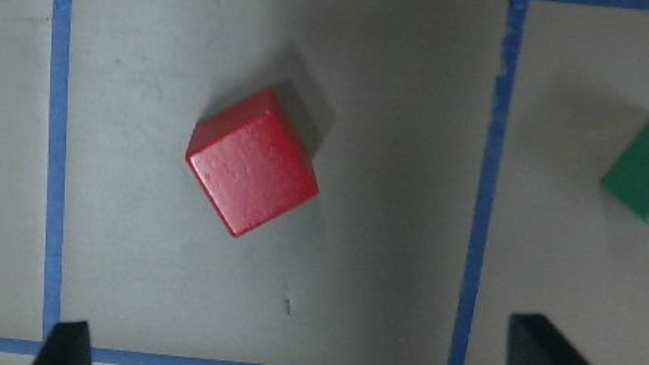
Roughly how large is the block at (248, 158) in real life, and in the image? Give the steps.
Physical span ≈ 5.7 cm
Endpoints: (223, 110), (278, 215)
Span in the image = √((278 - 223)² + (215 - 110)²) = 119 px
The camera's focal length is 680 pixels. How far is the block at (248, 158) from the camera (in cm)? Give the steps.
Distance = focal length · physical span / span in the image = 680 · 5.7 / 119 = 32.6 cm
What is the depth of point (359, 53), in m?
0.338
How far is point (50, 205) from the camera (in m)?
0.360
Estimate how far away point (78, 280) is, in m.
0.369
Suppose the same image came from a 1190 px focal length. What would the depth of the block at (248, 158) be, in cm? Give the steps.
Distance = focal length · physical span / span in the image = 1190 · 5.7 / 119 = 57.0 cm
